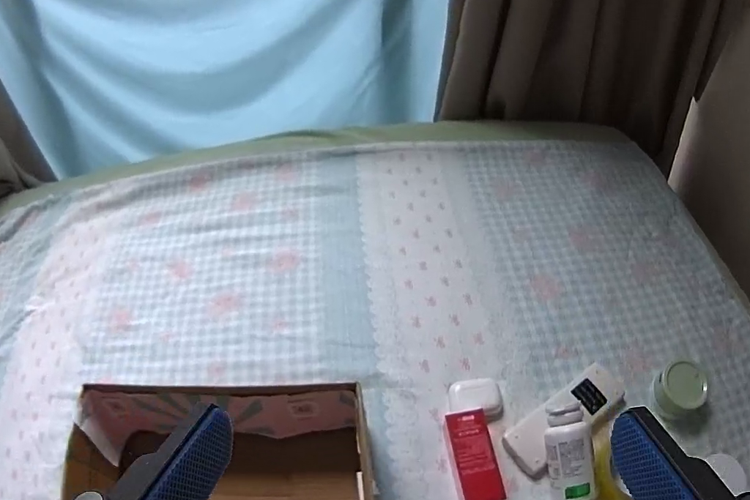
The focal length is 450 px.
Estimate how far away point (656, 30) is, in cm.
74.2
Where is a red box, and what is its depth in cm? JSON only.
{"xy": [466, 432], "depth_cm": 43.9}
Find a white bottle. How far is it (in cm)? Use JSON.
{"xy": [567, 435], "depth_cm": 40.9}
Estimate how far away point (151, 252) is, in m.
0.63
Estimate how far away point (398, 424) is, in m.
0.48
